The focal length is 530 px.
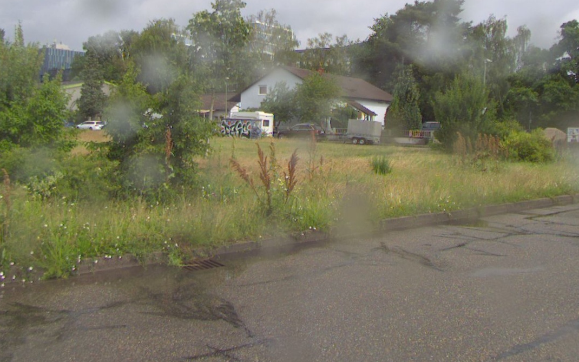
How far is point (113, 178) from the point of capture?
8.77 m

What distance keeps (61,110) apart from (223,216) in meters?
3.94

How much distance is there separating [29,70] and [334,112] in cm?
4575

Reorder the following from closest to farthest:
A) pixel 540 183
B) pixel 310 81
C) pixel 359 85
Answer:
pixel 540 183 < pixel 310 81 < pixel 359 85

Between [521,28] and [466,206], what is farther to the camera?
[521,28]

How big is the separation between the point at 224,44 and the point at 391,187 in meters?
9.13

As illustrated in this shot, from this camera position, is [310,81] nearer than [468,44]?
Yes

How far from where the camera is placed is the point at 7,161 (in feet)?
24.6

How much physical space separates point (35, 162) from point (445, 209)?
7118mm

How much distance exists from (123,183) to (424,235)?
4706 mm

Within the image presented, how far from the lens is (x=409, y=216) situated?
9363 millimetres

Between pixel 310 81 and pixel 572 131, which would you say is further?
pixel 310 81

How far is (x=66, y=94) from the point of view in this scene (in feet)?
36.2

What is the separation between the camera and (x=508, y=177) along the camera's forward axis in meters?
13.3

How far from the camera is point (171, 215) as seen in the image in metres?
7.43

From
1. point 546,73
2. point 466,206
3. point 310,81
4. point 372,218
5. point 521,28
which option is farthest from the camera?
point 521,28

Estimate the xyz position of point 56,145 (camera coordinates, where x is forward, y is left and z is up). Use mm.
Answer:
(8938, 4087, 575)

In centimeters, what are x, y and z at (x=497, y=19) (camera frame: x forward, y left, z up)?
(8052, -3011, 2292)

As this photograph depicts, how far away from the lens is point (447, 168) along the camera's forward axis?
1430 centimetres

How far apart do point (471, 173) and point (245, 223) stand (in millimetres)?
8469

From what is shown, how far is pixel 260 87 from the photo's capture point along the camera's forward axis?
61097mm

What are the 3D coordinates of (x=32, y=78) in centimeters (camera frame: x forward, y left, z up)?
(1060, 543, 207)

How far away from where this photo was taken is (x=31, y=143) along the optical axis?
869 centimetres
